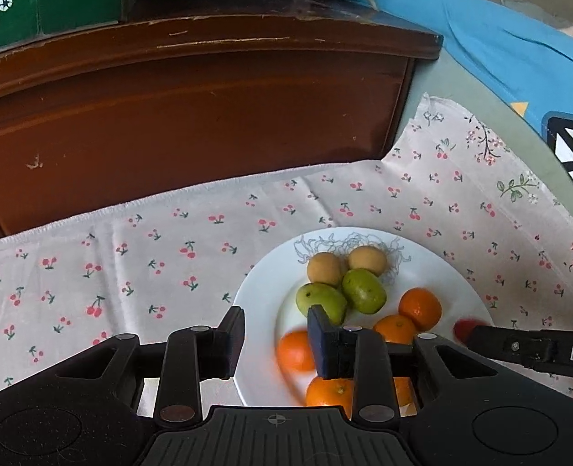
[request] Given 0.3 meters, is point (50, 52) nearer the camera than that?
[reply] Yep.
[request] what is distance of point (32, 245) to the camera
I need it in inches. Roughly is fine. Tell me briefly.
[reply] In camera coordinates, point (32, 245) has a depth of 10 inches.
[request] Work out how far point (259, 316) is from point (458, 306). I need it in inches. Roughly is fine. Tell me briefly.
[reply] Going straight from point (259, 316) to point (458, 306) covers 6 inches.
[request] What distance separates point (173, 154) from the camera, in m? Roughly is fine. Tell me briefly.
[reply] Relative to the camera, point (173, 154) sits at a depth of 0.28 meters.
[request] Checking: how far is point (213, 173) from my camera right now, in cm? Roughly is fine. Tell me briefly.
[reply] From the viewpoint of this photo, point (213, 173) is 32 centimeters away.
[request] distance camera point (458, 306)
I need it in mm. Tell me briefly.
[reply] Point (458, 306) appears at a camera distance of 249 millimeters.
